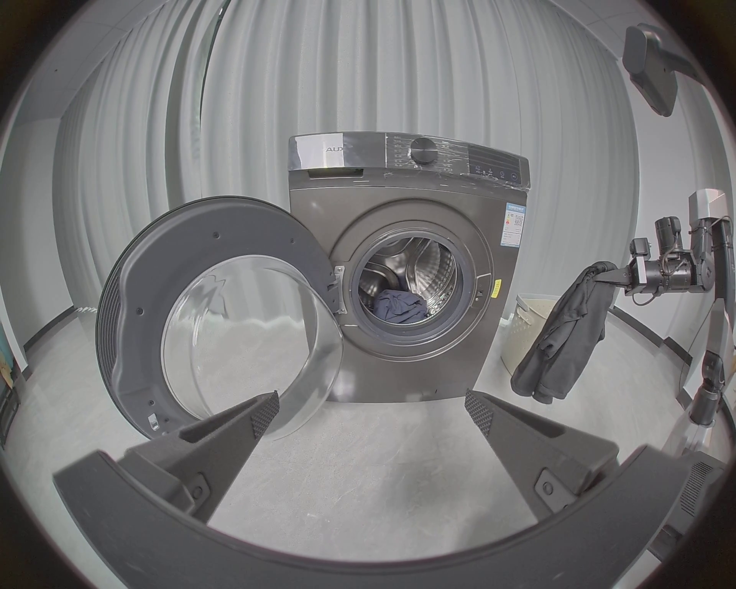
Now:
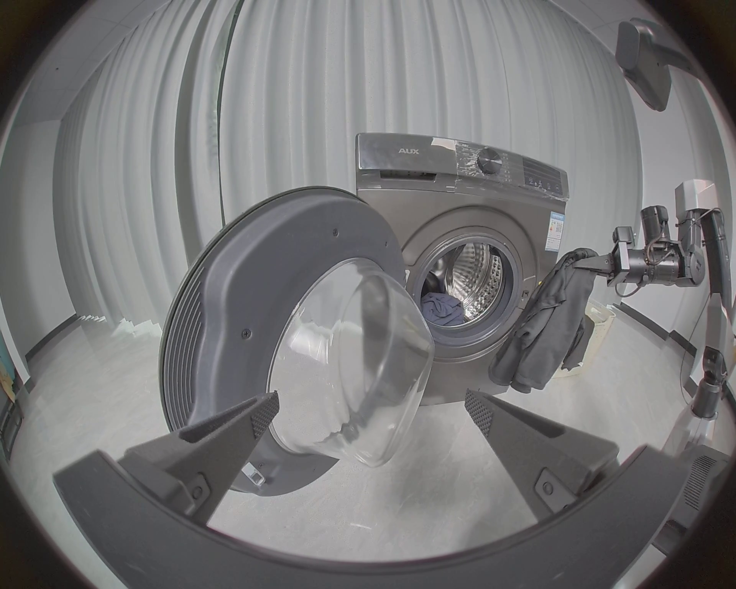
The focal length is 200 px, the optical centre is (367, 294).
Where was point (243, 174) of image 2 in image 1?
[221, 175]
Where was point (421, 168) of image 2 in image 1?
[348, 164]
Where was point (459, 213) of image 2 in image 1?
[393, 207]
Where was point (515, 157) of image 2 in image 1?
[459, 145]
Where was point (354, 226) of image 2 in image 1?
[241, 227]
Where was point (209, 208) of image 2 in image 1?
hidden
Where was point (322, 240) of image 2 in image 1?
[201, 242]
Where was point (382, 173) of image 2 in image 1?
[310, 173]
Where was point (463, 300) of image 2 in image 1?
[428, 298]
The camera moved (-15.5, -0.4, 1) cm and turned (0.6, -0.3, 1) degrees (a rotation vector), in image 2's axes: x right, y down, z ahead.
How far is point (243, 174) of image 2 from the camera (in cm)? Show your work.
Same point in image 1: (221, 175)
Lens distortion: too large to triangulate
Depth by eye ~ 82.9 cm
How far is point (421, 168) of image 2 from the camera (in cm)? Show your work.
Same point in image 1: (348, 164)
Lens distortion: too large to triangulate
Depth by eye ~ 36.4 cm
